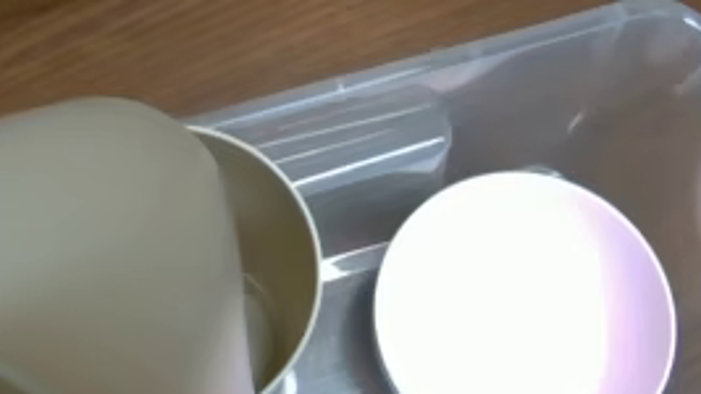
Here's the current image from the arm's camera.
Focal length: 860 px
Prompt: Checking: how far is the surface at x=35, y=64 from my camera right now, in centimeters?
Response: 44.6 cm

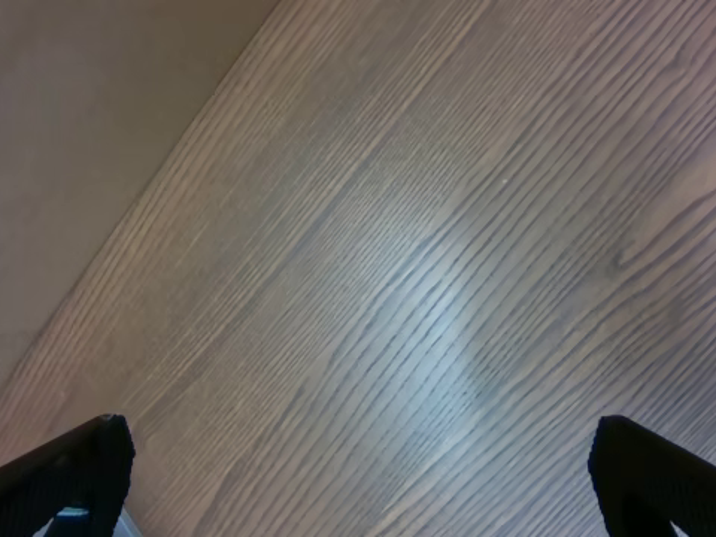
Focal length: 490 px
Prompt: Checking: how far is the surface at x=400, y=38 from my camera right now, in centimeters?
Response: 41.9 cm

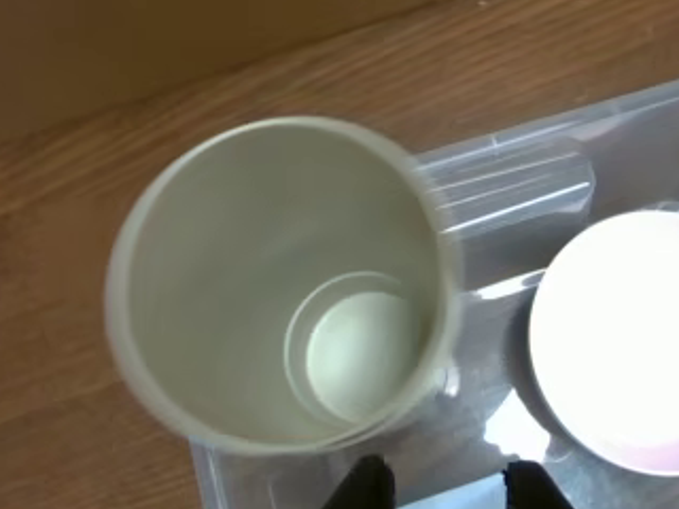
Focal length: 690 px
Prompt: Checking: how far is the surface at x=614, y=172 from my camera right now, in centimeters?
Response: 29.3 cm

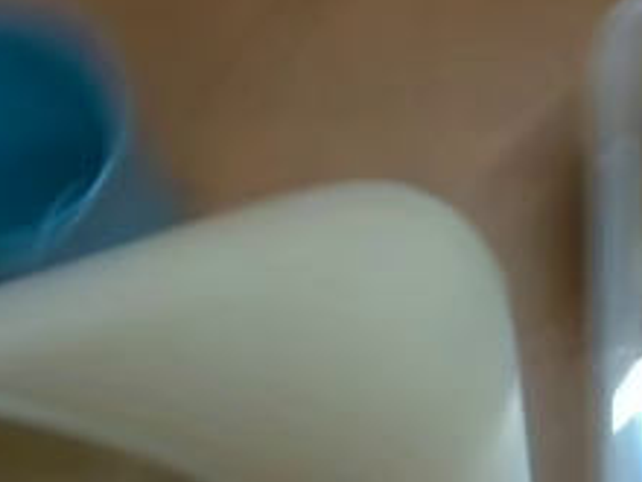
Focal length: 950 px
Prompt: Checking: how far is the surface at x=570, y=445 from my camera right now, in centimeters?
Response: 44.7 cm

